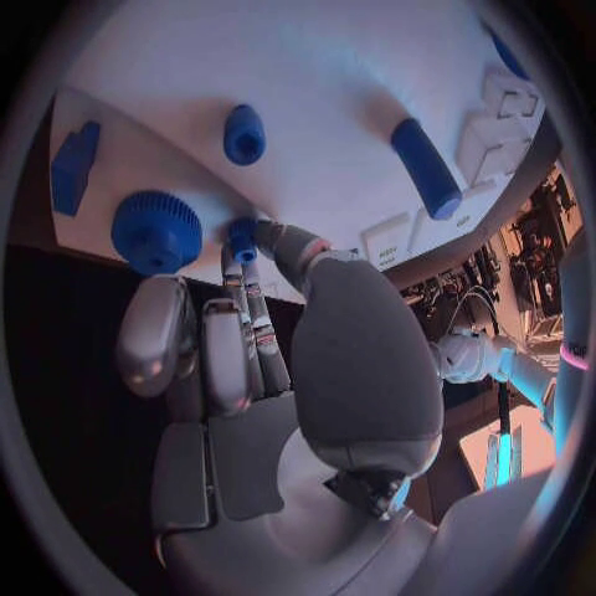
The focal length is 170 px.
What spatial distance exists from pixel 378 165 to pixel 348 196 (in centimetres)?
2.7

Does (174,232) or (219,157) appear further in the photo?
(174,232)

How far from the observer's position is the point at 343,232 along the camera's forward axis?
14.4 centimetres

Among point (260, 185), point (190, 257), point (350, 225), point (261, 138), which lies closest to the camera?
point (261, 138)

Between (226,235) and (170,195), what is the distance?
0.049 m

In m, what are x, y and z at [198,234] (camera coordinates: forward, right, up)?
(0.094, -0.062, 0.033)

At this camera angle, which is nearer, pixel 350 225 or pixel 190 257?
pixel 190 257

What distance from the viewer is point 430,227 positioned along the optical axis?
154 millimetres

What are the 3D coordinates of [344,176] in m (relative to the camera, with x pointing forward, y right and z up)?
(0.080, 0.028, 0.053)

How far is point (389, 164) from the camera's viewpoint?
7.2cm

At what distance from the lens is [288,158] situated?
0.064m

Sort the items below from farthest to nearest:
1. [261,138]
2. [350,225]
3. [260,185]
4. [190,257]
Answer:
1. [350,225]
2. [190,257]
3. [260,185]
4. [261,138]

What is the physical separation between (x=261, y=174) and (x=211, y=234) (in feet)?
0.193

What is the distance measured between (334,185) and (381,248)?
12.2cm

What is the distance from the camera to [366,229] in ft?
0.484

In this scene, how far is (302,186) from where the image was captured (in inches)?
3.27

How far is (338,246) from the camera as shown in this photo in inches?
6.53

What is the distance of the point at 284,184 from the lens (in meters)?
0.079

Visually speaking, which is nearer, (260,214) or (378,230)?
(260,214)

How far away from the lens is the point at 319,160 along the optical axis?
0.068 metres

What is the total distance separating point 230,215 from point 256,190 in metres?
0.030

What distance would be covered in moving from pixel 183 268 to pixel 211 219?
6.6cm

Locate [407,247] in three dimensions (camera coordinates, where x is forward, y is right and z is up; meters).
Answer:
(0.201, 0.163, 0.057)
